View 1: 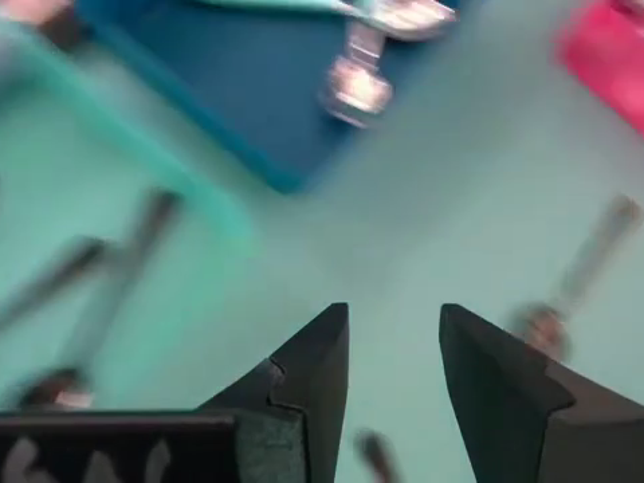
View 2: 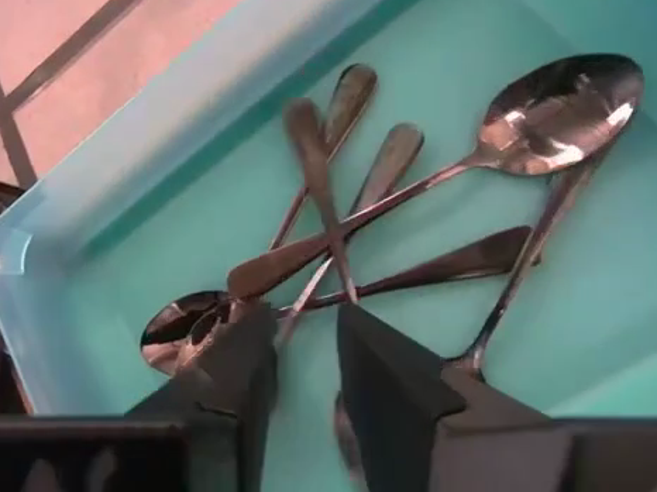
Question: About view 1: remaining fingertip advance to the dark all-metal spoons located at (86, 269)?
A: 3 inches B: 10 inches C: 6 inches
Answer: C

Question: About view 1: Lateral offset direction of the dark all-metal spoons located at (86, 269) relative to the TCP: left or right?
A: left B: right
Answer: A

